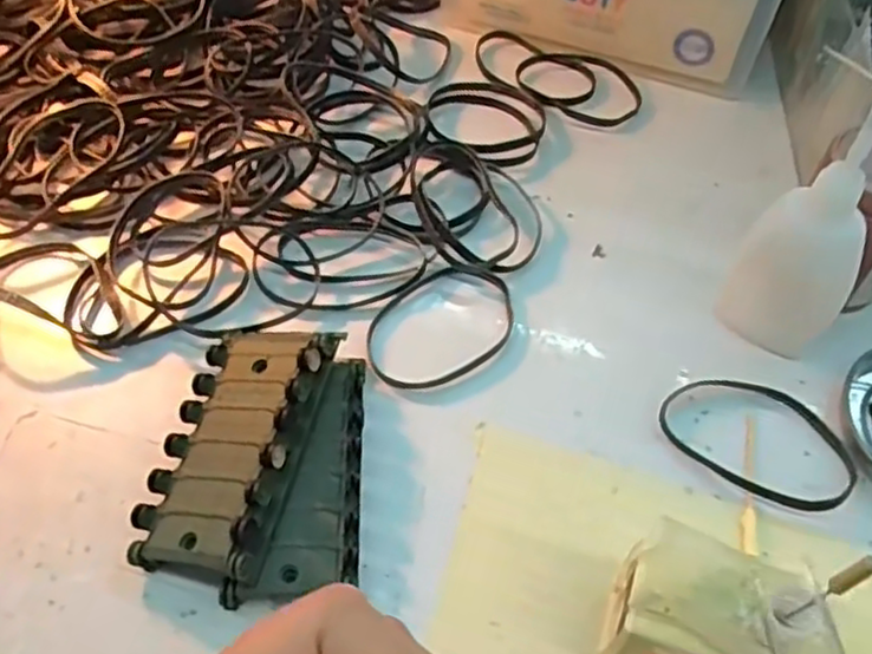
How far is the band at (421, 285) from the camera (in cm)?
33.7
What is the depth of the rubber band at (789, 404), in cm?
31.0
